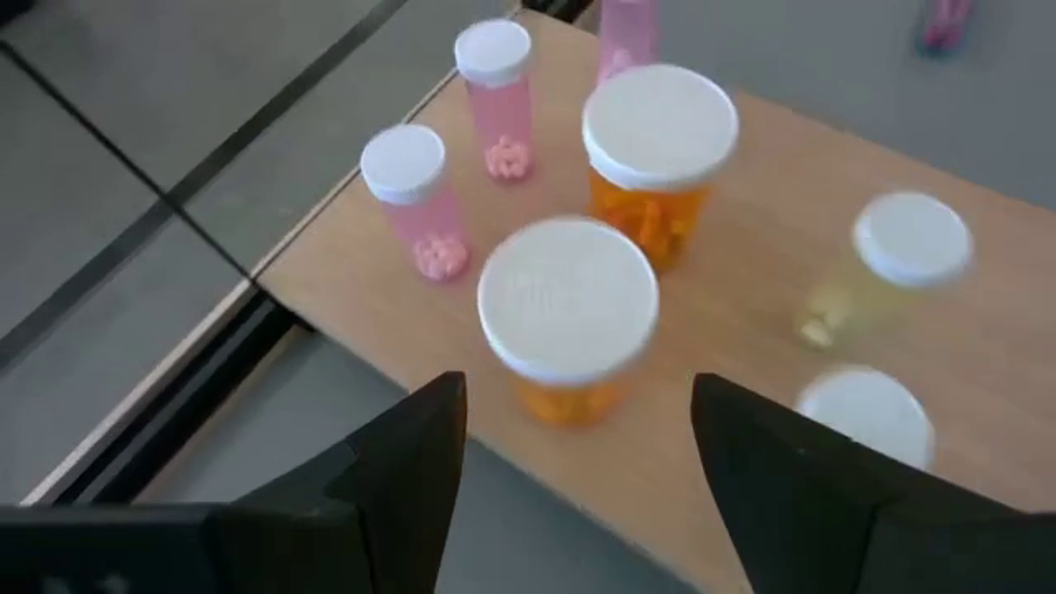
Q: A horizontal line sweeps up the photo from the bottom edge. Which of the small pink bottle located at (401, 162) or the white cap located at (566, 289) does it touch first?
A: the white cap
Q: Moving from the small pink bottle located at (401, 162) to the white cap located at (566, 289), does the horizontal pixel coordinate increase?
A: yes
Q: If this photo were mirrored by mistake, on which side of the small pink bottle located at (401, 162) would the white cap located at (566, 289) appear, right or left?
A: left
